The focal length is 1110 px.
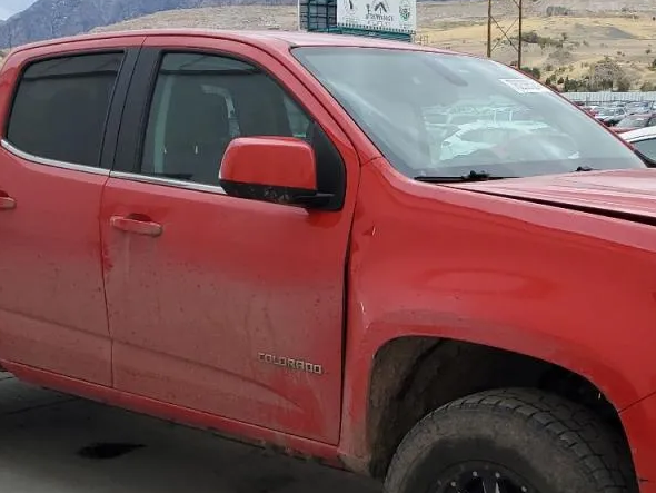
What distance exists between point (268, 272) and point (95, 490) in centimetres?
185

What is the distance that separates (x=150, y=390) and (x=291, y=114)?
117 cm

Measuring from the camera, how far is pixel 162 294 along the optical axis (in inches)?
159

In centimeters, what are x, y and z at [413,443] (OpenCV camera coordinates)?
(25, 58, 325)

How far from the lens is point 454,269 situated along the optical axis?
316cm

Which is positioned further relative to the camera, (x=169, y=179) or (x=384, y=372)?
(x=169, y=179)

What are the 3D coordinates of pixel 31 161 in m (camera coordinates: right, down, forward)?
(-1.20, -0.34, 4.63)

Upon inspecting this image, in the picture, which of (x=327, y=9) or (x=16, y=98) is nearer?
(x=16, y=98)

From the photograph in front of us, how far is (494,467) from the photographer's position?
3.06m

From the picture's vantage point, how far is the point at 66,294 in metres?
4.44

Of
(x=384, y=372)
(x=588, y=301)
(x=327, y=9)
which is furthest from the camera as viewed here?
(x=327, y=9)

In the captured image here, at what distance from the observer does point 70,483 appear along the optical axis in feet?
16.7

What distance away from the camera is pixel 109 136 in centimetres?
440

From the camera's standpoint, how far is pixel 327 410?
3.56m

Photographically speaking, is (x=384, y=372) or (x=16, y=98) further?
(x=16, y=98)

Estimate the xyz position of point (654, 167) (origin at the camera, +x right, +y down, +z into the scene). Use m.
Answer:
(1.21, -0.29, 4.12)

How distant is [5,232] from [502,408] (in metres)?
2.48

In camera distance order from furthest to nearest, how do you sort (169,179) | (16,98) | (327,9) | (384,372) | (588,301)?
(327,9), (16,98), (169,179), (384,372), (588,301)

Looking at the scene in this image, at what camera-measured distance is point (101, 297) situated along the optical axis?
428 centimetres

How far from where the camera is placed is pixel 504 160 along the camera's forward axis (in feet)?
12.4

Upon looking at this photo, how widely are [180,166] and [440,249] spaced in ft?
4.25

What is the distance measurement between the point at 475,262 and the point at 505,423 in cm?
46

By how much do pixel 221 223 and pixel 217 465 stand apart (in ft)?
6.02
